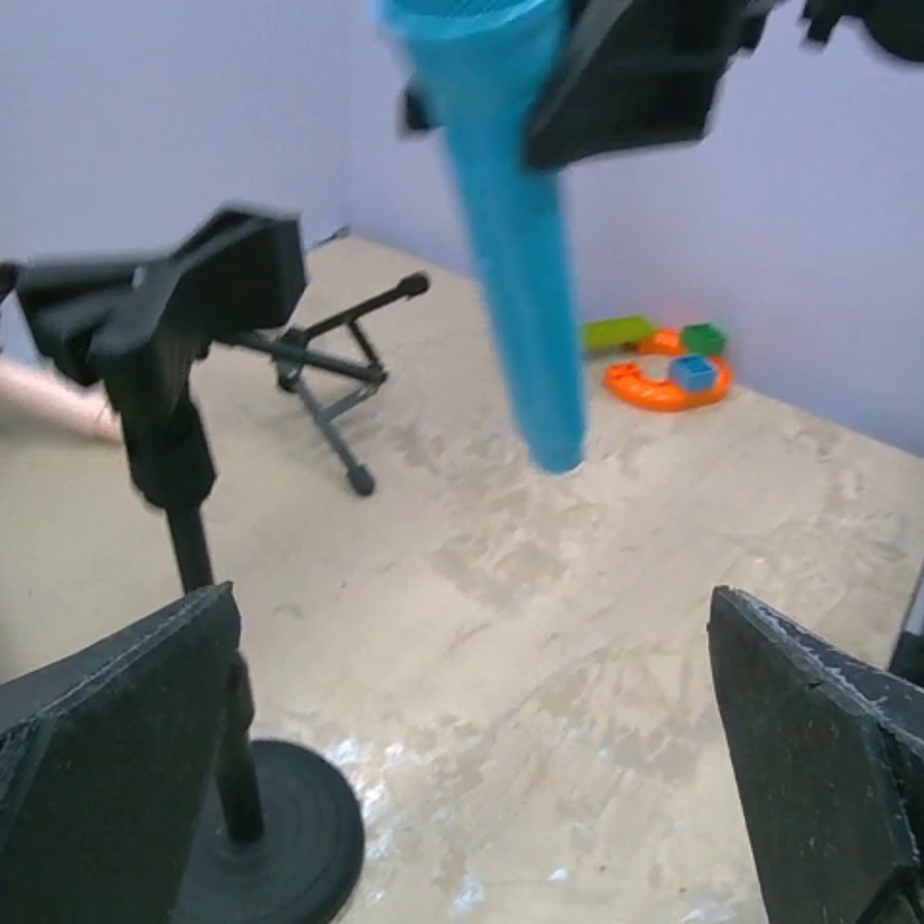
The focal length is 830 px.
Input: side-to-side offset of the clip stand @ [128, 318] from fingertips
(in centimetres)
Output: 9.1 cm left.
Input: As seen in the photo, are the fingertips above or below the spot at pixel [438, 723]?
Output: Above.
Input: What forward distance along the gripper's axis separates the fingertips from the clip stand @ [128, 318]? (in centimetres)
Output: 8.8 cm.
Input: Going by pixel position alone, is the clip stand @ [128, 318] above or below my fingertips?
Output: Above.
